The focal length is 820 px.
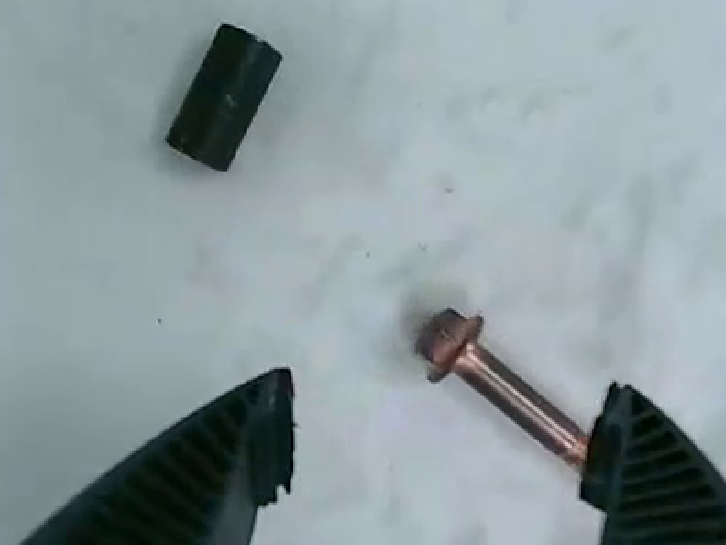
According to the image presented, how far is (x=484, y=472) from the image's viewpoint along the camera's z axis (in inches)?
9.21

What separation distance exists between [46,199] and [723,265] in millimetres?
190

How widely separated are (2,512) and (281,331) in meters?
0.097

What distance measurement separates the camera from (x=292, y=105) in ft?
0.760

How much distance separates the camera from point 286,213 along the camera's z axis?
0.233m

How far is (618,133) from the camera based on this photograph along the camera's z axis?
228 mm

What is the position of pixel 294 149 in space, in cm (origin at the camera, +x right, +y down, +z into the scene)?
(-1.9, -3.5, 23.2)

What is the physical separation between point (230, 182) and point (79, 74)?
2.06 inches

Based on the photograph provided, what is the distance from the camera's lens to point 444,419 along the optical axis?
0.768 ft

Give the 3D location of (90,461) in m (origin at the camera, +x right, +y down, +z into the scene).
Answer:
(-0.078, 0.054, 0.238)

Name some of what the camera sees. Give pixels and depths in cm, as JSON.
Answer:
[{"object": "sleeve", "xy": [224, 96], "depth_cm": 22.1}, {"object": "bolt", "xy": [508, 388], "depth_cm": 22.5}]

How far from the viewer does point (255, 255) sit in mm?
234

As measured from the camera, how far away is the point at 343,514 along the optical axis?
0.769ft

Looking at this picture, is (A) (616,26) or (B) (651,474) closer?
(B) (651,474)

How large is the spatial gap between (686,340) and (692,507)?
137 millimetres

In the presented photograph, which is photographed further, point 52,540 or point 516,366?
point 516,366

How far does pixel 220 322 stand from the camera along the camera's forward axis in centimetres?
23.6
